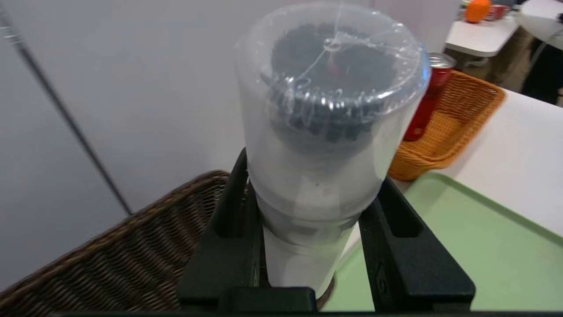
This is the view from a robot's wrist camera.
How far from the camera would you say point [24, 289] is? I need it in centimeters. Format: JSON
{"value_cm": 24.9}
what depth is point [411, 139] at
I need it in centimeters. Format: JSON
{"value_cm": 52.6}
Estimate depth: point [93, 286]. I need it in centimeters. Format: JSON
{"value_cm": 29.3}
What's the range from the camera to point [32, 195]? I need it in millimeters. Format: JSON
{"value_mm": 228}
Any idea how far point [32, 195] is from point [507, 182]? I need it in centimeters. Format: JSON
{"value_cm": 62.3}
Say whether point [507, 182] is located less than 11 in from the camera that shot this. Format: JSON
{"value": false}
